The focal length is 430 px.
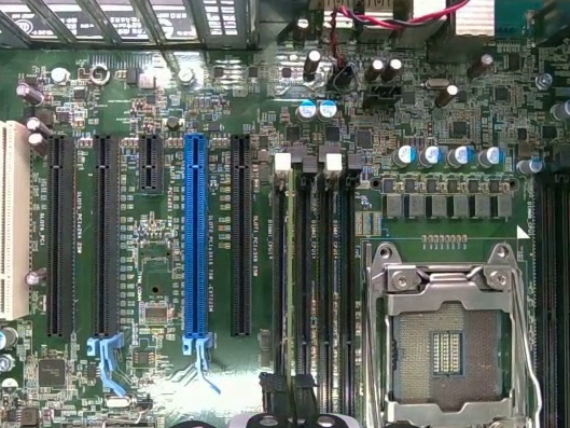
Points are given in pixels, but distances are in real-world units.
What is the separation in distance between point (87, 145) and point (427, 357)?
18.6 cm

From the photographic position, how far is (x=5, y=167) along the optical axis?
178mm

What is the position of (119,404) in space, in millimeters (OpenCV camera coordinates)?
(-76, 88, 188)

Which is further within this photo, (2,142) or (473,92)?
(473,92)

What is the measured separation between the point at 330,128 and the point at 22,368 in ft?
0.593

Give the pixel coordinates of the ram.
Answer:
(290, 270)

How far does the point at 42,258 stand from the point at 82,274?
0.020 metres

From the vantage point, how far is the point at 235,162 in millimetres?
194

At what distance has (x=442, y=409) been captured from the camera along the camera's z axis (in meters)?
0.196

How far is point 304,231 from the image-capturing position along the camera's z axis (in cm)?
19.8

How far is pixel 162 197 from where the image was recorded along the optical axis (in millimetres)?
195

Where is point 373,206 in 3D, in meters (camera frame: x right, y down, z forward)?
(0.041, -0.003, 0.202)

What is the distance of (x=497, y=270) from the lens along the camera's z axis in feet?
0.659

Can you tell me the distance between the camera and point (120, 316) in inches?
7.51

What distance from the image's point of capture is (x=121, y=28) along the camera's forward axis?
18.1cm

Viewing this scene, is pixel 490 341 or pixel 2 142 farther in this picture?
pixel 490 341

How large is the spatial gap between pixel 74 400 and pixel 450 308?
7.04 inches
